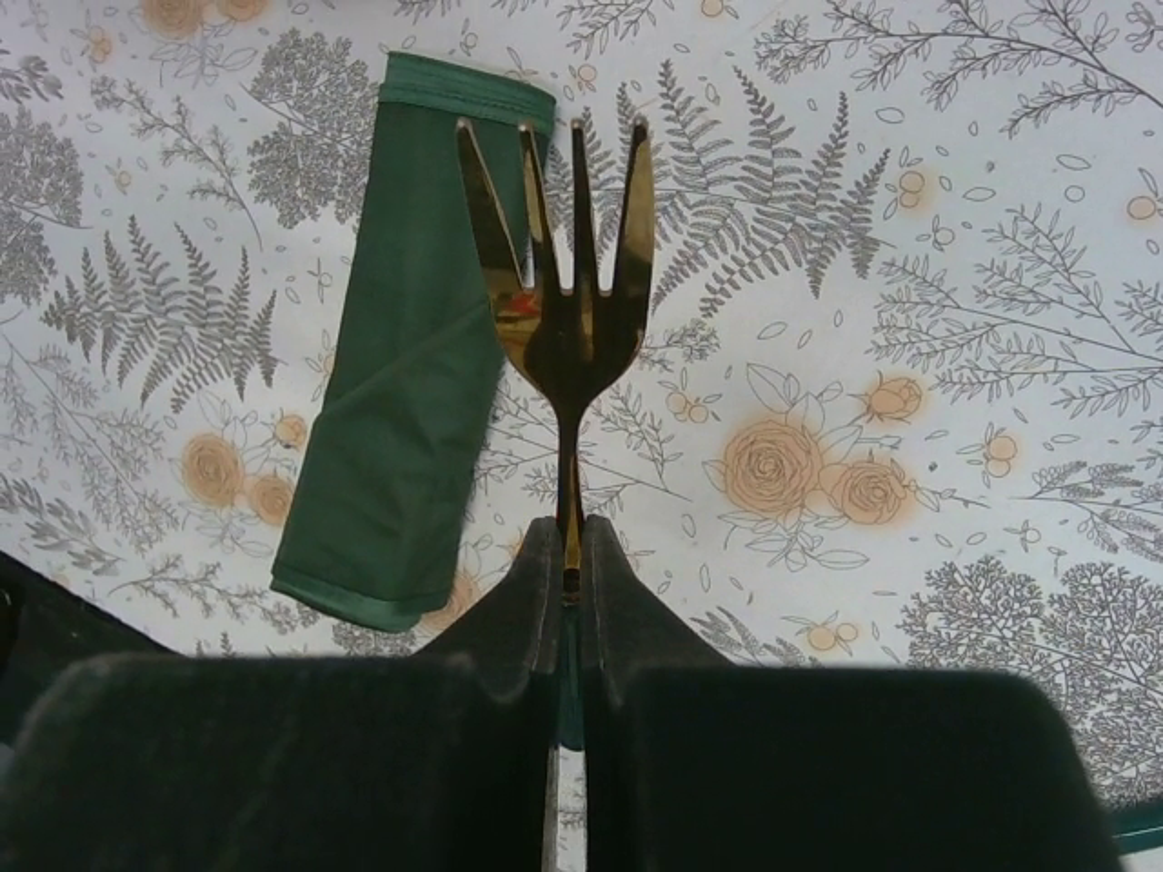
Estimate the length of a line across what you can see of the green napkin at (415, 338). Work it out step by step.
Real size ≈ 24.3 cm
Endpoints: (352, 619), (476, 72)
Apparent size = √((476 − 352)² + (619 − 72)²) = 561 px
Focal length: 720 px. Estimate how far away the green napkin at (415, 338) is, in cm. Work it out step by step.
Distance = focal length × real size / apparent size = 720 × 24.3 / 561 = 31.2 cm
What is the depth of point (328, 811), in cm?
3.0
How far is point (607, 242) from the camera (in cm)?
30.7
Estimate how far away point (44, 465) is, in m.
0.41
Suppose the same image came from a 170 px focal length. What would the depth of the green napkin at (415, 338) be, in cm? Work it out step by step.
Distance = focal length × real size / apparent size = 170 × 24.3 / 561 = 7.4 cm
